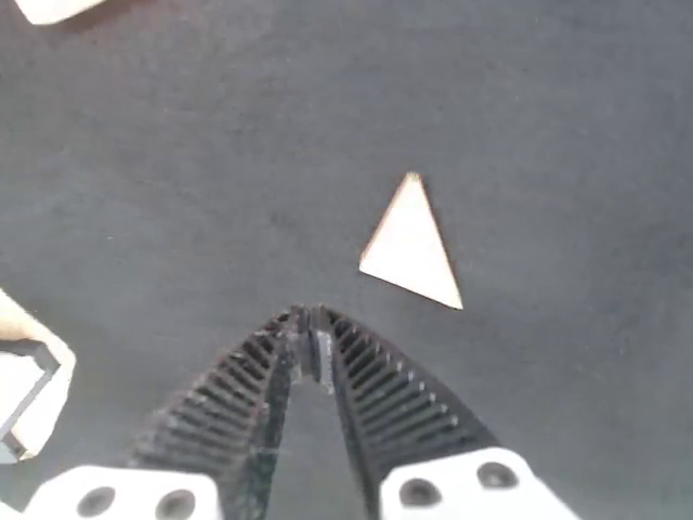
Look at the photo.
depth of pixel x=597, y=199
Roughly 154 mm.
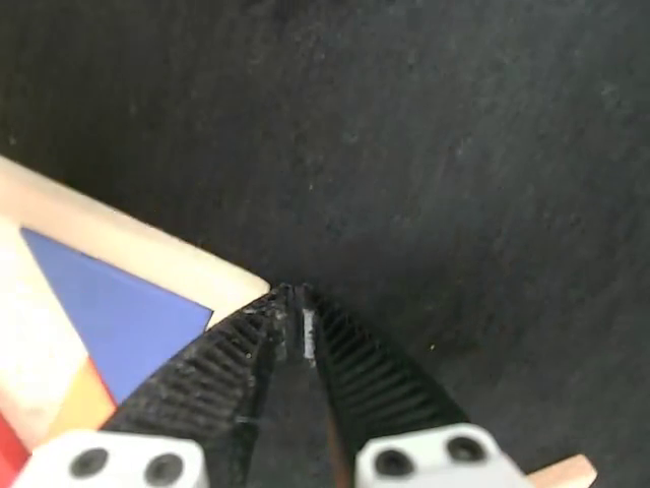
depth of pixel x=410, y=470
Roughly 74 mm.
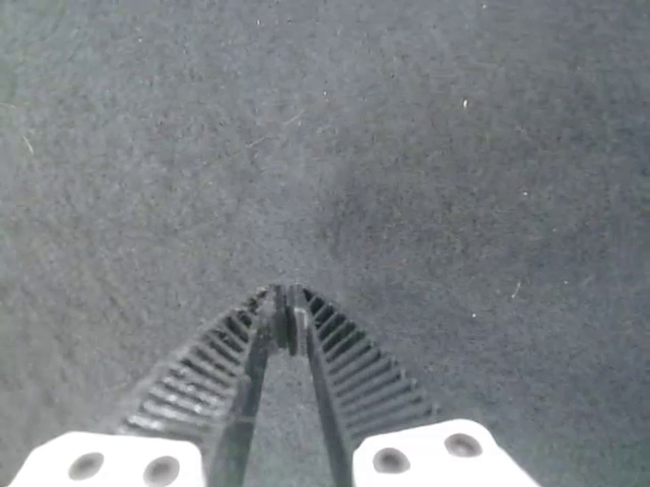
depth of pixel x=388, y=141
Roughly 138 mm.
